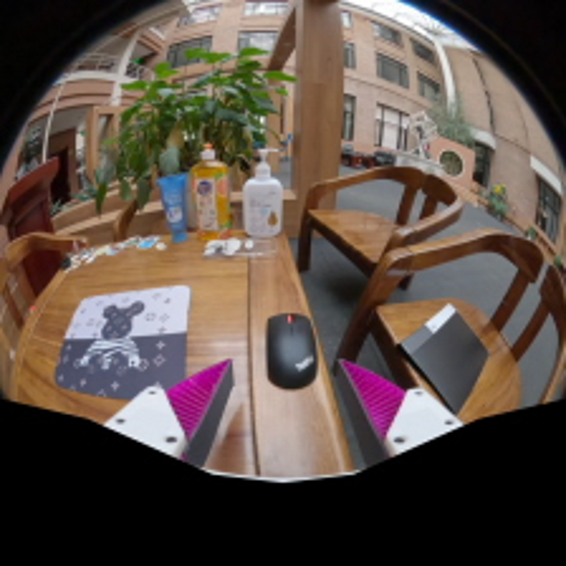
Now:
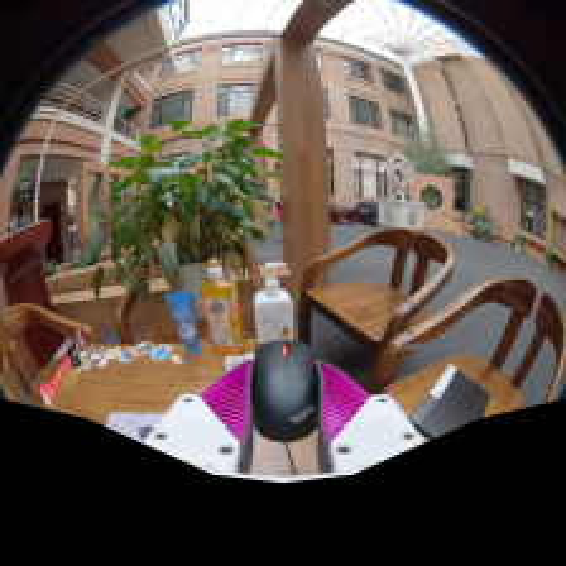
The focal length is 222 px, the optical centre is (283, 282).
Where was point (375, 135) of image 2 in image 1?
[400, 92]
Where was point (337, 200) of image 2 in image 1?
[355, 146]
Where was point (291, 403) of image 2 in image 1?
moved
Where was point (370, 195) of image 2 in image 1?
[389, 146]
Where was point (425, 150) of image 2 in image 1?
[450, 117]
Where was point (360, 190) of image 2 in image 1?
[379, 140]
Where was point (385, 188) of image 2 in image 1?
[405, 143]
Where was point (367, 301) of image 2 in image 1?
[370, 229]
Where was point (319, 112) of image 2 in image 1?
[338, 54]
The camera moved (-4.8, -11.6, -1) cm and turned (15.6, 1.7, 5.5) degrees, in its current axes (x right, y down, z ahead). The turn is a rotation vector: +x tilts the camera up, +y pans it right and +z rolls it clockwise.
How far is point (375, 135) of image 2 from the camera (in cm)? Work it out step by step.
Match in image 1: (400, 92)
Lens distortion: too large to triangulate
Estimated depth ~ 650.2 cm
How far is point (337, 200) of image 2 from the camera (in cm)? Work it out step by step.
Match in image 1: (355, 146)
Lens distortion: too large to triangulate
Estimated depth ~ 730.9 cm
